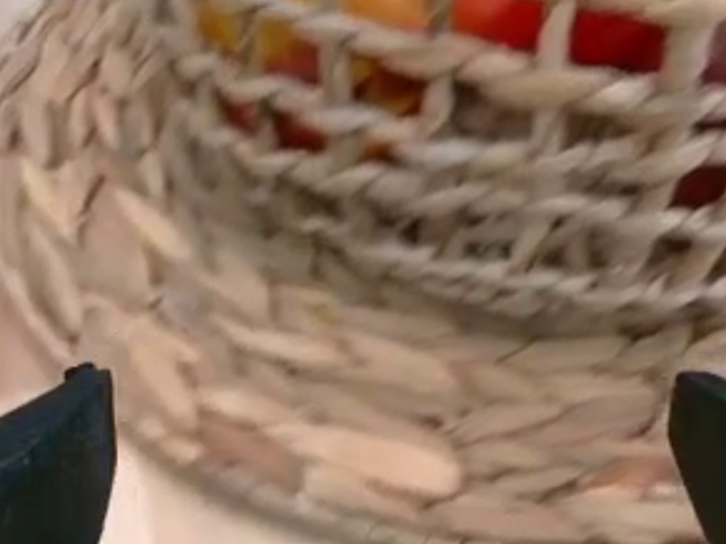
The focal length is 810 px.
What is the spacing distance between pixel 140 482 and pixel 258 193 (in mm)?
85

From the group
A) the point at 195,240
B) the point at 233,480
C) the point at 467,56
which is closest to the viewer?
the point at 467,56

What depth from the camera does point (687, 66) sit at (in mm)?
164

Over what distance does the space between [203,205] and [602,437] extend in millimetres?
139

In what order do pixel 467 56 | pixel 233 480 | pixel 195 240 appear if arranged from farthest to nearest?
pixel 195 240, pixel 233 480, pixel 467 56

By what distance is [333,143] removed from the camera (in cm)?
20.1

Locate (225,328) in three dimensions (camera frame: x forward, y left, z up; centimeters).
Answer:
(22.7, 3.9, -1.6)

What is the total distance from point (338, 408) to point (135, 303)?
0.067 metres

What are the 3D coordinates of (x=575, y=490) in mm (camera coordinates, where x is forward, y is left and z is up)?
(205, -53, -54)

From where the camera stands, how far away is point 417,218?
0.691 feet

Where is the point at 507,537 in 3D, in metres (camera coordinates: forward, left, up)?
(0.196, -0.035, -0.064)

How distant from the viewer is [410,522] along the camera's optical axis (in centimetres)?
19.7

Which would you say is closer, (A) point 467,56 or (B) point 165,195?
(A) point 467,56

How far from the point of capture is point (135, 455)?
21.2 cm

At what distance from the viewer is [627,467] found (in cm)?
20.9

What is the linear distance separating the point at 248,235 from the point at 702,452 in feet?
0.565

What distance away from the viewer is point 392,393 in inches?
8.58

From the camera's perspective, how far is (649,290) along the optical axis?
0.202 meters

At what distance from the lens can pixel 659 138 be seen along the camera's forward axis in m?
0.175

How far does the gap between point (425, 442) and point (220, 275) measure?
79 mm

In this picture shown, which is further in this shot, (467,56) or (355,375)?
(355,375)

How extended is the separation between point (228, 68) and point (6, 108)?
0.125 m

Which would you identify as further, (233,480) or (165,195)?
(165,195)
